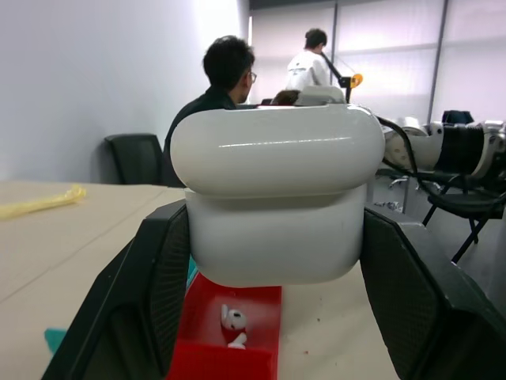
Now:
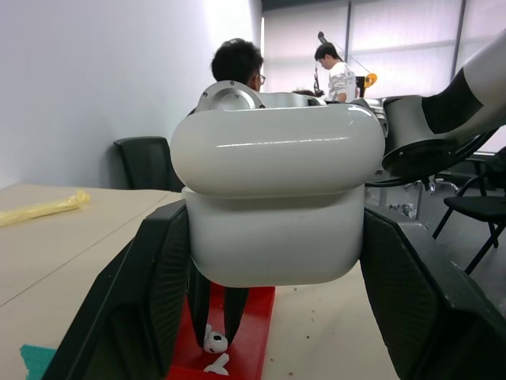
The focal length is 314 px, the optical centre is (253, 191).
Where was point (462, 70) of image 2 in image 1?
moved
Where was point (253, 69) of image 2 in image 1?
[245, 66]
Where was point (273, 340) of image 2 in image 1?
[286, 322]
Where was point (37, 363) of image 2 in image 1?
hidden
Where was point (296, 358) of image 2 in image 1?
[310, 337]
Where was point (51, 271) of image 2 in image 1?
[57, 263]
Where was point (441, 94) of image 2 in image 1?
moved
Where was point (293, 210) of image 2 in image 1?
moved
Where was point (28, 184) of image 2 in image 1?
[18, 180]
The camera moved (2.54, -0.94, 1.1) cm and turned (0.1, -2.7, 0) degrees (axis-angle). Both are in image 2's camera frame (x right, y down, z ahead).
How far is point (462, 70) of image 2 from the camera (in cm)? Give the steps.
Match in image 1: it moved, so can't triangulate
Depth by eye ≈ 27.3 cm
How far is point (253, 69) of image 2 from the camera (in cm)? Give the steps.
Match in image 1: (245, 66)
Lens distortion: small
With the camera's turn undone = (245, 66) rotated by (-0.1, 2.7, 0) degrees = (260, 67)
Parallax in x = 260 - 253 = 7 px, too small to triangulate
Depth by eye ≈ 112.3 cm
